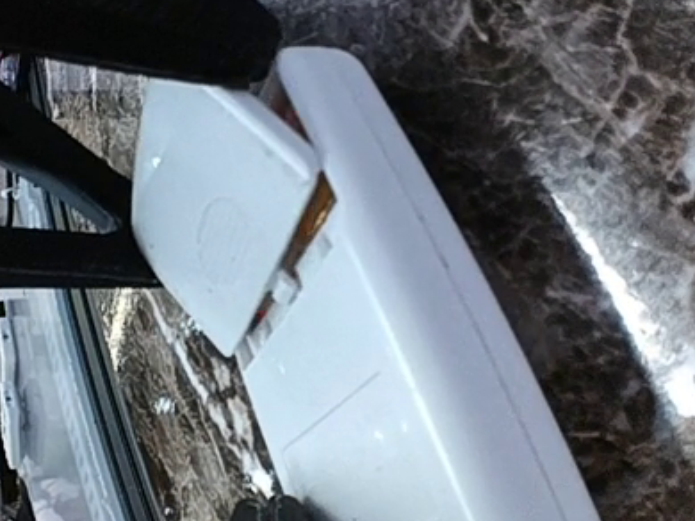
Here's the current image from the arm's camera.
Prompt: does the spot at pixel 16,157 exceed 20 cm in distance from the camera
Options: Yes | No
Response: No

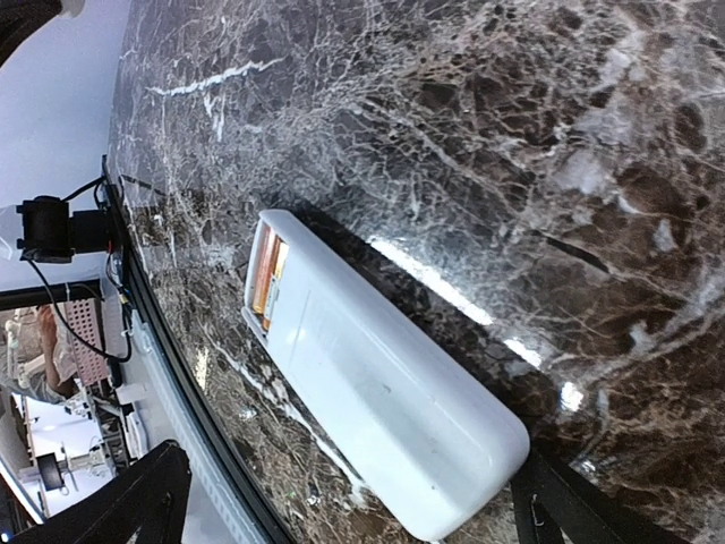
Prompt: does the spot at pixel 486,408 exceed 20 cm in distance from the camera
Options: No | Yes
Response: No

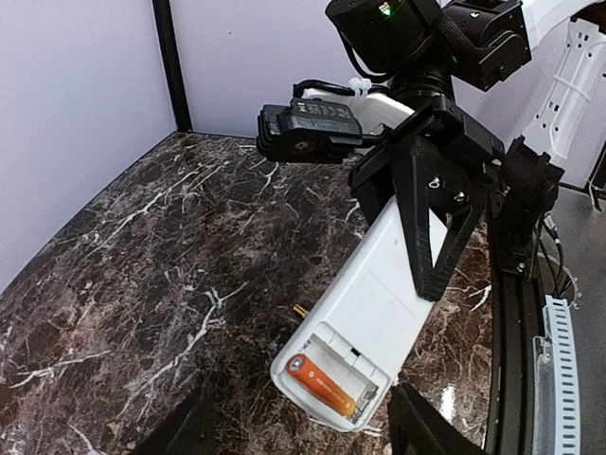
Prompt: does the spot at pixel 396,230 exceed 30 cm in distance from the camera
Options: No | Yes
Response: No

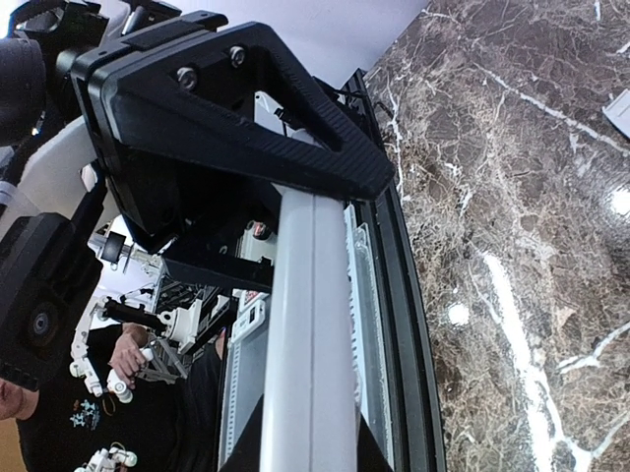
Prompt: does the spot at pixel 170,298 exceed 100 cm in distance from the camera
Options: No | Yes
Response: Yes

